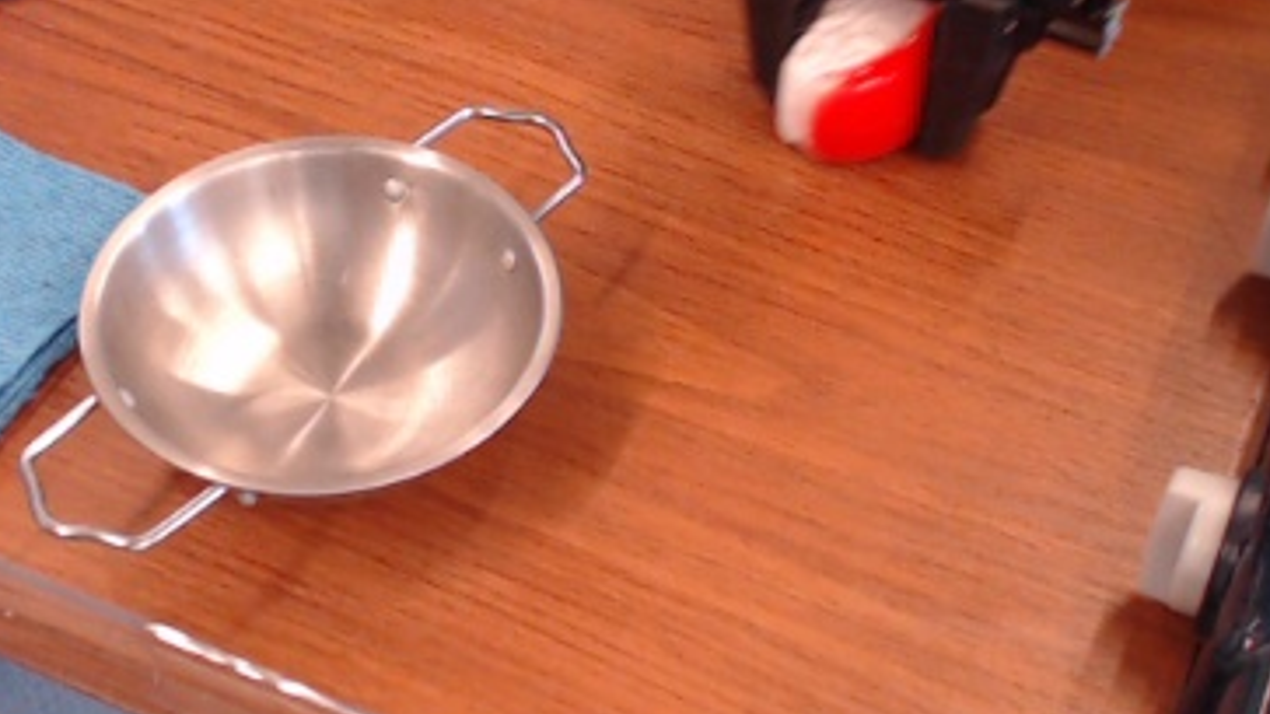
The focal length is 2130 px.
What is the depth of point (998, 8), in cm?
45.8
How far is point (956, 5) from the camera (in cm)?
46.3
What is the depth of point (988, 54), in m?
0.47
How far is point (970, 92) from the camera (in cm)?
47.5
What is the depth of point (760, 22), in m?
0.49
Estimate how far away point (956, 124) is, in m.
0.48
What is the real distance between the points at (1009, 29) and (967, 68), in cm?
1.3
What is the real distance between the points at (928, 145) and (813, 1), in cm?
4.3
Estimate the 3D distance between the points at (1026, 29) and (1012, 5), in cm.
1.1
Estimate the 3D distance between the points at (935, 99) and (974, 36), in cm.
2.1
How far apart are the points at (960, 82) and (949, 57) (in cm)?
0.6
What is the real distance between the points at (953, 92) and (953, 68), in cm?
0.7
